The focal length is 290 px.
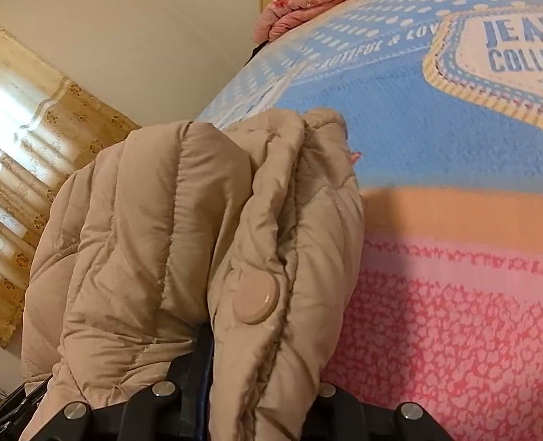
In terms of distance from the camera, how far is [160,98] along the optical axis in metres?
1.699

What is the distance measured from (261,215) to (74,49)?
6.654 feet

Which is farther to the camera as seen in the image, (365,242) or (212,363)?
(365,242)

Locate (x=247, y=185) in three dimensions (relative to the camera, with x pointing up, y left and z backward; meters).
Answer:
(0.013, 0.008, -0.103)

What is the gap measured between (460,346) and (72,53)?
2086 mm

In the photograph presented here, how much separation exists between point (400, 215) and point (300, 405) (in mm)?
151

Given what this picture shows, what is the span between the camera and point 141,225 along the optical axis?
3.80 inches

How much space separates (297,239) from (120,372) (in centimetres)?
7.5

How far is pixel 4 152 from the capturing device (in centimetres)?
99.1

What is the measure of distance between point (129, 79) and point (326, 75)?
1.642 m

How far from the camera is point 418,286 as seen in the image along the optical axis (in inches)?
5.65

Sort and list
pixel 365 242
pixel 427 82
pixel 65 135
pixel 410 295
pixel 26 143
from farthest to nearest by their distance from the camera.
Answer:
pixel 65 135
pixel 26 143
pixel 427 82
pixel 365 242
pixel 410 295

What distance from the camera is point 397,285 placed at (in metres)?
0.152

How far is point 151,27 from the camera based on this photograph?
1.630m

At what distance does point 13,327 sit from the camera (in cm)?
101.0

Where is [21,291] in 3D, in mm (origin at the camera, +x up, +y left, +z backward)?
(-324, 1285, -1066)

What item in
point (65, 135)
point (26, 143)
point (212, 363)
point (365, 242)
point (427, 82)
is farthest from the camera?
point (65, 135)

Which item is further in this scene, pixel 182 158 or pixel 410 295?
pixel 410 295

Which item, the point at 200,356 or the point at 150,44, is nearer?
the point at 200,356

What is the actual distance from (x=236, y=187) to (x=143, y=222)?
0.115ft

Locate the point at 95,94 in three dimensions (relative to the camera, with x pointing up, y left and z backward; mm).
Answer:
(803, 1022, -1410)

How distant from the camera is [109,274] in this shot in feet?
0.310

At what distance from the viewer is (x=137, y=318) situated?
0.089 metres
